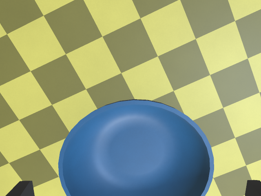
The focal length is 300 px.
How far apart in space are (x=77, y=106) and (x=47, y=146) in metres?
0.044

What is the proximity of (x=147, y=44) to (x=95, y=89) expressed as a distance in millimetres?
51

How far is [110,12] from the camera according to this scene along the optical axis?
0.202m

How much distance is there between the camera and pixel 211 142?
0.780 ft

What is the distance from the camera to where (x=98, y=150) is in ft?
0.777

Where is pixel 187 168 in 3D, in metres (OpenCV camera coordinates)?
(0.045, 0.056, 0.233)

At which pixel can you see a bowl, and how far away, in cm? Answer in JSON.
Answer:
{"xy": [136, 153], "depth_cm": 23.8}

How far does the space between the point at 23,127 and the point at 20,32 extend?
0.242 feet

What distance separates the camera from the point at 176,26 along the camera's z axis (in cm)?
20.4

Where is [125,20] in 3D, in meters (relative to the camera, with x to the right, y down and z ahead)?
(-0.003, -0.053, 0.204)

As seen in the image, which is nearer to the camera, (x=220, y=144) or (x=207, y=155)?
(x=207, y=155)

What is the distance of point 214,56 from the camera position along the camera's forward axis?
0.694 ft

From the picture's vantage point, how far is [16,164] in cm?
24.9

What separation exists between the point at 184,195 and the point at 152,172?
3.1cm

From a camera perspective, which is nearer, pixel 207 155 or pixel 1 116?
pixel 207 155

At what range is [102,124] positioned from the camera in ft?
0.736

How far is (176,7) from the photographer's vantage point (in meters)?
0.200
